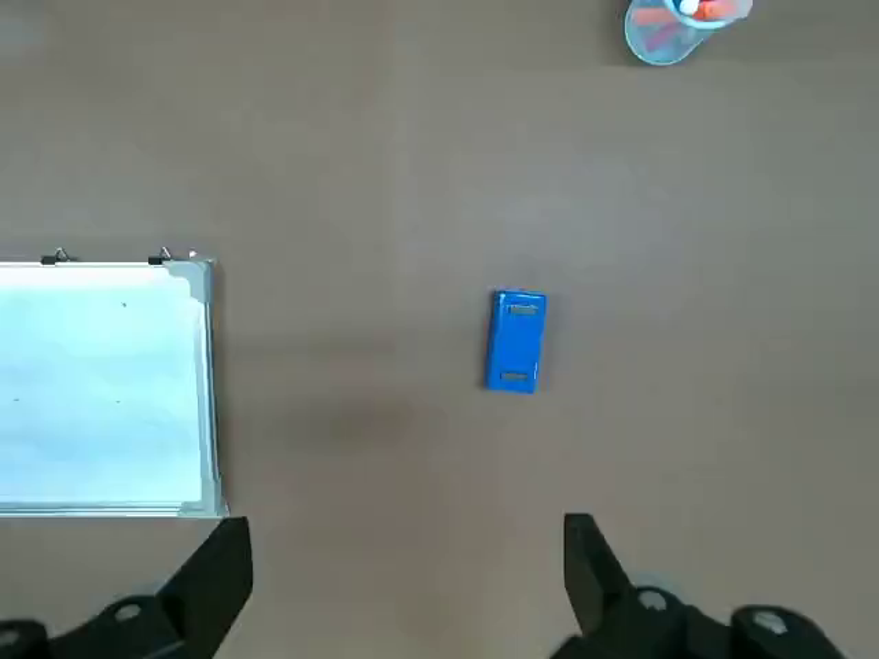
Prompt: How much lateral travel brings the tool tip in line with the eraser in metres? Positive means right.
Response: +0.089

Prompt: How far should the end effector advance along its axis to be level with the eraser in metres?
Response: 0.414

